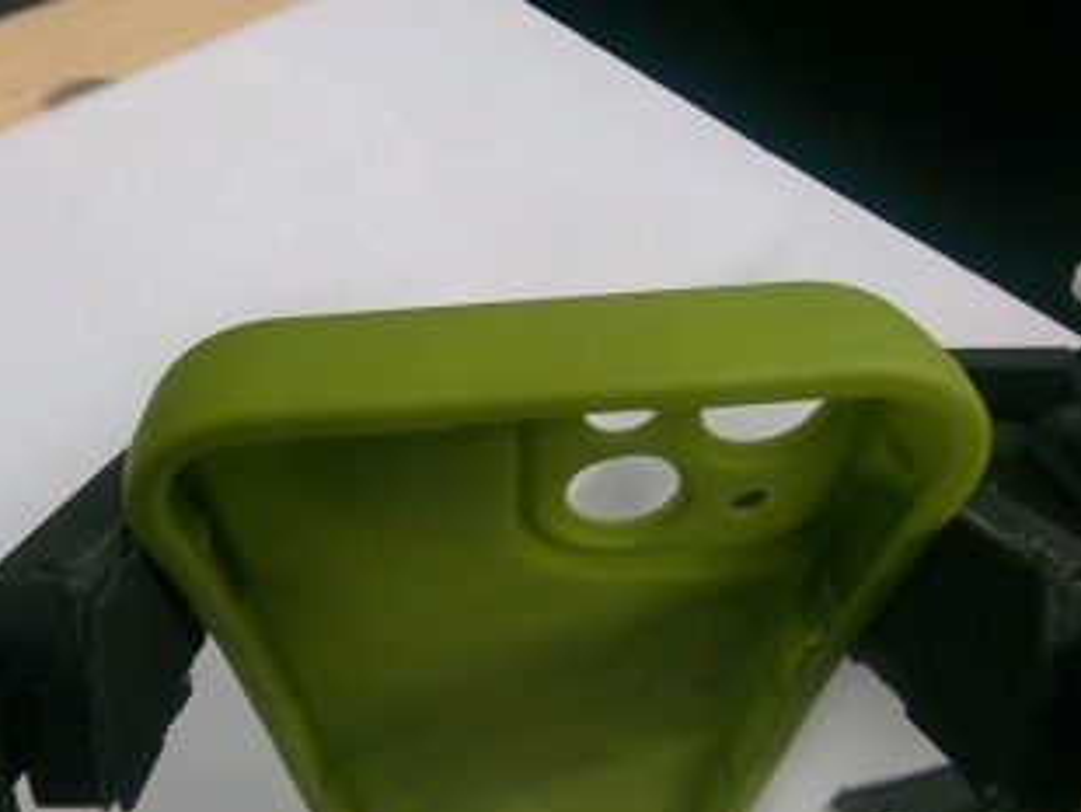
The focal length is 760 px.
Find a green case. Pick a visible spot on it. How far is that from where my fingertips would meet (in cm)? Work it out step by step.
Where the fingertips would meet: at (522, 461), depth ≈ 11.2 cm
Green case: at (531, 667), depth ≈ 9.6 cm
Forward = object depth - fingertip depth = 9.6 - 11.2 = -1.6 cm
Right of the fingertips ≈ 0.0 cm
Down from the fingertips ≈ 2.5 cm
Distance = √(forward² + right² + down²) = √((-1.6)² + 0.0² + 2.5²) = 3.0 cm
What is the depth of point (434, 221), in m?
0.348
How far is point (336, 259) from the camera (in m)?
0.322
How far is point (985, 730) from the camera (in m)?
0.070
